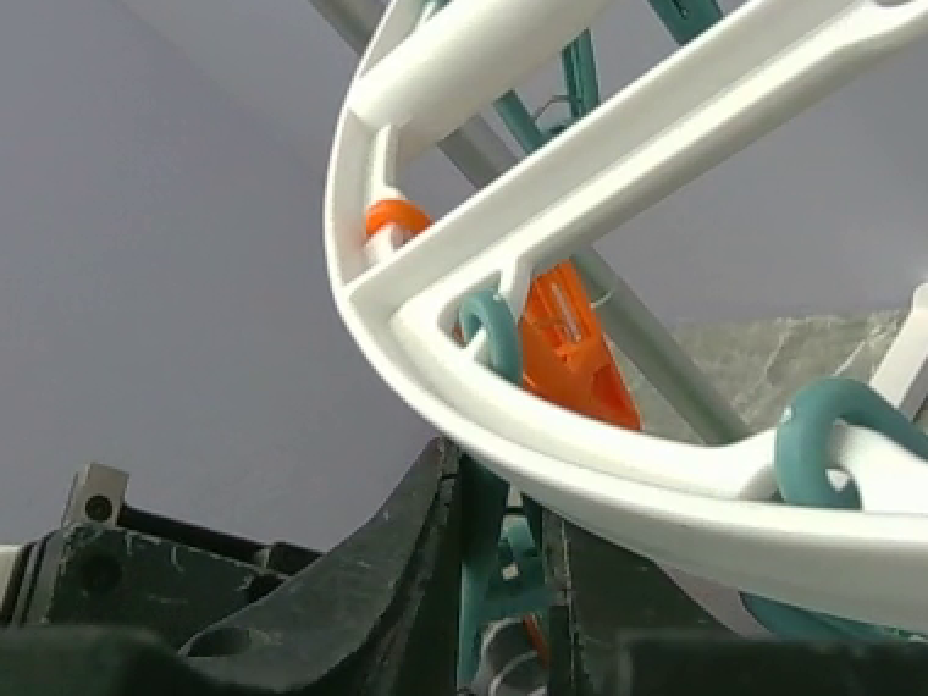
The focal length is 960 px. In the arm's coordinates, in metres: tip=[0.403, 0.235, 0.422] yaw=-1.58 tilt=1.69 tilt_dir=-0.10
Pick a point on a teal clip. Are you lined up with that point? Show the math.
Teal clip: at (504, 570)
Going straight down, the gripper lands at: (506, 465)
Gap right in the picture ≈ 0.000 m
Gap up in the picture ≈ -0.019 m
Picture right, in the arm's axes = (cos(yaw), sin(yaw)) = (cos(-1.58), sin(-1.58)) = (-0.009, -1.000)
Picture up, in the arm's axes = (-sin(yaw), cos(yaw)) = (1.000, -0.009)
Move = gap right · picture right + gap up · picture up = 0.000 · (-0.009, -1.000) + (-0.019) · (1.000, -0.009) = (-0.019, 0.000) m
Target = tip + move = (0.403, 0.235) + (-0.019, 0.000) = (0.384, 0.235) m
Length of the move = √((-0.019)² + 0.000²) = 0.019 m
Lined up (within 0.02 m)? 0.019 < 0.02, so yes
